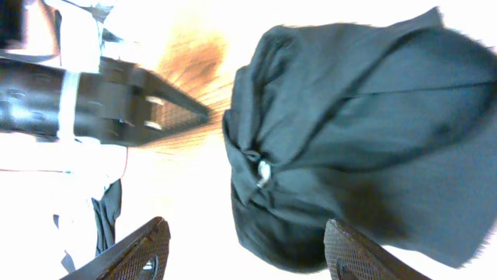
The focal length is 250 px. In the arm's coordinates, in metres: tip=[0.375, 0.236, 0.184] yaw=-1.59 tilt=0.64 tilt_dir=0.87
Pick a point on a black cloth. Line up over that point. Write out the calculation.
Black cloth: pixel (363, 113)
Spot straight below the gripper: (336, 168)
Gap right in the image ≈ 0.022 m
Gap up in the image ≈ 0.054 m
Image right, in the arm's axes = (cos(yaw), sin(yaw)) = (cos(-1.59), sin(-1.59)) = (-0.019, -1.000)
Image up, in the arm's axes = (-sin(yaw), cos(yaw)) = (1.000, -0.019)
Move = gap right × image right + gap up × image up = 0.022 × (-0.019, -1.000) + 0.054 × (1.000, -0.019) = (0.054, -0.023) m
New position = tip + move = (0.375, 0.236) + (0.054, -0.023) = (0.429, 0.213) m
Distance to move = √(0.054² + (-0.023)²) = 0.059 m
Already lined up (within 0.02 m)? 0.059 ≥ 0.02, so no
